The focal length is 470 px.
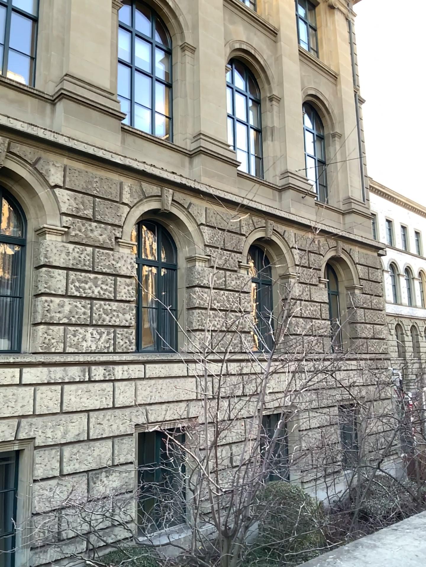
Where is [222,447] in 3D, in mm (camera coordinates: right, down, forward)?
(42, 725, 2004)

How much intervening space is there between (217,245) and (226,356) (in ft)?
1.72

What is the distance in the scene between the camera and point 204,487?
2.04m

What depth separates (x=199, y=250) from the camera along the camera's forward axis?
7.07ft

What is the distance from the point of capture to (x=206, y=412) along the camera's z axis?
91.9 inches

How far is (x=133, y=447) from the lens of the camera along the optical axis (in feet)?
8.24

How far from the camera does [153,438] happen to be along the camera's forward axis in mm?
2512

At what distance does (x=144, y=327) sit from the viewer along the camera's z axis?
8.26ft

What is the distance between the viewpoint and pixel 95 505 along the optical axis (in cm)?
235

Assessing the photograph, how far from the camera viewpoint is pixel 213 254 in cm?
216

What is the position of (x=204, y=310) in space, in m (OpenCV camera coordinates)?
(-0.04, 0.15, 2.15)

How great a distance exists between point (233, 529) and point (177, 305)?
3.21 feet

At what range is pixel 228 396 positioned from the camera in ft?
6.74

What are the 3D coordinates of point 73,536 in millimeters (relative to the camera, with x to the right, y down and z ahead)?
(-676, 1261, 2293)
